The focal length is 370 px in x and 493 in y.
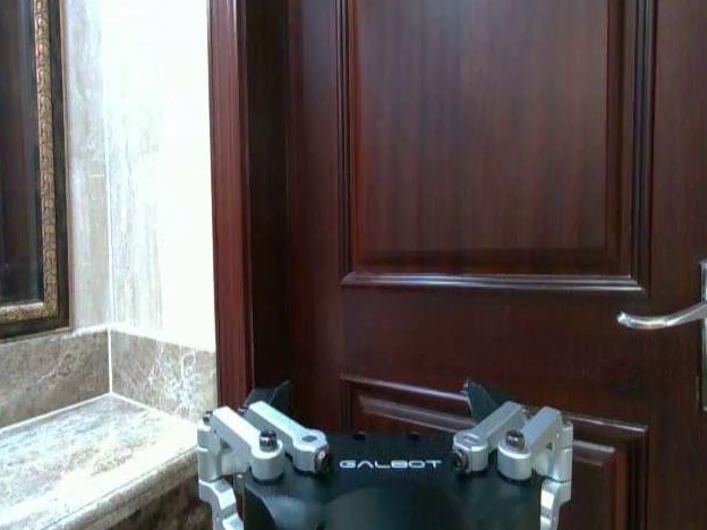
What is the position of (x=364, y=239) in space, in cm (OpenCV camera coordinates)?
(1.9, -3.3, 64.0)

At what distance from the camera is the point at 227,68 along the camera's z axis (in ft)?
2.075

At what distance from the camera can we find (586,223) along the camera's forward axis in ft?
1.539

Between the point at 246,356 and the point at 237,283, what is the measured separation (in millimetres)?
96

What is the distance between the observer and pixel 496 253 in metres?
0.528

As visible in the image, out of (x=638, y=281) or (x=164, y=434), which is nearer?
(x=638, y=281)

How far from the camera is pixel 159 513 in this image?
23.47 inches

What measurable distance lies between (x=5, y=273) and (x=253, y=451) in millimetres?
866

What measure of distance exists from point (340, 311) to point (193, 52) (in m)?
0.479

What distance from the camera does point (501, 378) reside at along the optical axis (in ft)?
1.732

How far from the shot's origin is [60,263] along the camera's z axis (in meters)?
0.770

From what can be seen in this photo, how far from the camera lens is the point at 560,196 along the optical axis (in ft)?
1.588

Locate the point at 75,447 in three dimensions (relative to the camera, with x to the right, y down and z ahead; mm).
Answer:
(-479, 236, 633)

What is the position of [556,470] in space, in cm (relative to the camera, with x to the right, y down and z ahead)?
(8.8, 6.7, 15.6)

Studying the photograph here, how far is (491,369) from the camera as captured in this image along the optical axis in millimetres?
534

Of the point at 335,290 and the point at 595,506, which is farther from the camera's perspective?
the point at 335,290

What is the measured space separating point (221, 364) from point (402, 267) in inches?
13.66

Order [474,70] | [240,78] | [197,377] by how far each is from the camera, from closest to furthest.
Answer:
[474,70]
[240,78]
[197,377]

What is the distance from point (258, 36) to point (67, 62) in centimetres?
46.1

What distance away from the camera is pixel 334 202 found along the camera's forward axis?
2.189ft

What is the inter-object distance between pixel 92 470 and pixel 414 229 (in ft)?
1.899

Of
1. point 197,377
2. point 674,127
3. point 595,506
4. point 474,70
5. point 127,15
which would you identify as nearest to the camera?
point 674,127

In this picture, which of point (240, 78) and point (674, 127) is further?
point (240, 78)
